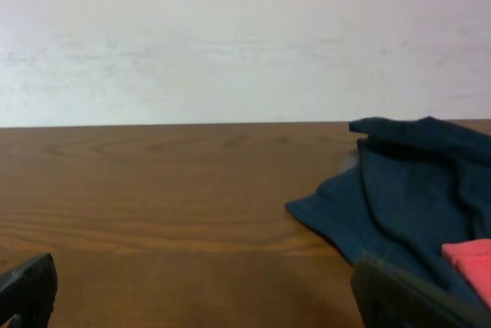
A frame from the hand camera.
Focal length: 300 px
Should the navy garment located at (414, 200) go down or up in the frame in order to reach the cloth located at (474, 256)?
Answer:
down
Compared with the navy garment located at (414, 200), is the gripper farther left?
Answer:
yes
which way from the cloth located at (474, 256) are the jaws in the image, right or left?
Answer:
left
